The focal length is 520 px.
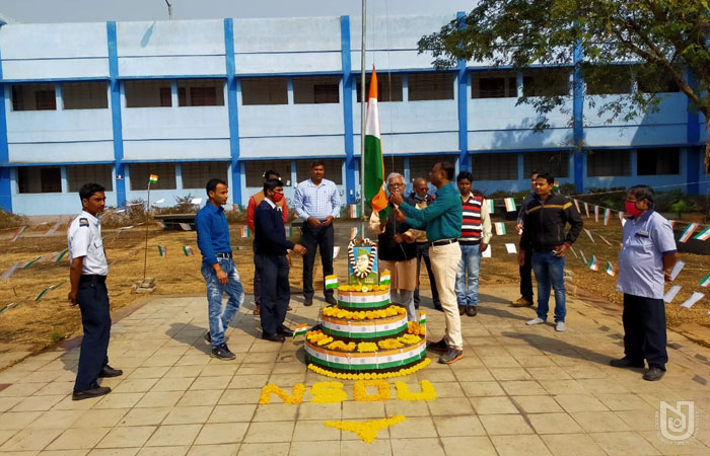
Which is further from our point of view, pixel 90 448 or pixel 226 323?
pixel 226 323

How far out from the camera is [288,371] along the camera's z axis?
498 centimetres

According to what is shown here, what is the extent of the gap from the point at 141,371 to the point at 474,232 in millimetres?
4282

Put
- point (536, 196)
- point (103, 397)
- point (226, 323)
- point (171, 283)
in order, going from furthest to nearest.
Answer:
point (171, 283), point (536, 196), point (226, 323), point (103, 397)

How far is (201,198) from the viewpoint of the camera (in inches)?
949

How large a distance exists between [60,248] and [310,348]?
13.9 m

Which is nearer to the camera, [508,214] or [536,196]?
[536,196]

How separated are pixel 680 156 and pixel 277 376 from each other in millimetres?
25408

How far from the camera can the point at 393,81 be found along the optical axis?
23656mm

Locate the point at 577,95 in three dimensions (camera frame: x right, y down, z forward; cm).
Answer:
(978, -581, 2278)

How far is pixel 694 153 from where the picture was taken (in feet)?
78.6

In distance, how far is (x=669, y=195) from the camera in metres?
22.6

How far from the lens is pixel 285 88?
81.0 feet

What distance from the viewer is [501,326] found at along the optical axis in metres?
6.37

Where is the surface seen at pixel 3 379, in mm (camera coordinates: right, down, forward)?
(-3391, 1463, 5004)

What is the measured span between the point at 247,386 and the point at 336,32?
21157 mm

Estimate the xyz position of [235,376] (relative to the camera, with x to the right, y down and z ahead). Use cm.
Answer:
(-112, 140, 489)

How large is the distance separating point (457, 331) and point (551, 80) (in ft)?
51.5

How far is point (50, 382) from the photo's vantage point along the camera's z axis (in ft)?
16.0

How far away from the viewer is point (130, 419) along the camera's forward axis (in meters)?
4.03

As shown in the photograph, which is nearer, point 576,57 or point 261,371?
point 261,371

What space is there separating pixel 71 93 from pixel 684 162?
94.2ft

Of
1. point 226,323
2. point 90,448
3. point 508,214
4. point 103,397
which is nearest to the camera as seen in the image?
point 90,448
